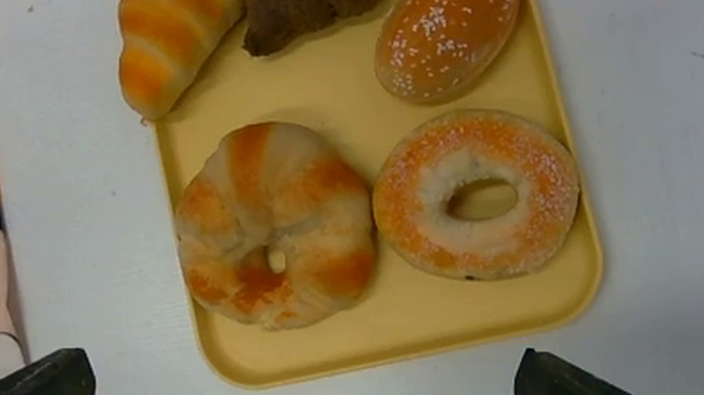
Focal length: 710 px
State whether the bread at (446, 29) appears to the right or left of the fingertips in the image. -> right
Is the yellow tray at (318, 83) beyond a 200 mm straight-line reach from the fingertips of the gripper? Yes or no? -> Yes
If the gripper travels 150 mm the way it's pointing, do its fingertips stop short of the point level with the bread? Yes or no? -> Yes
